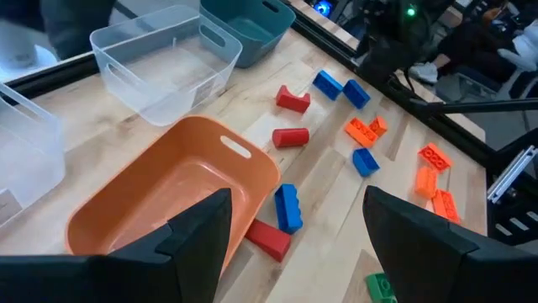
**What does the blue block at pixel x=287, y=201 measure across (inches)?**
Maybe 1.2 inches.

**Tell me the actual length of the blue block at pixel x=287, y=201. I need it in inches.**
Probably 2.7 inches.

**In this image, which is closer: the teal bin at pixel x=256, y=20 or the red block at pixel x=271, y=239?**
Going with the red block.

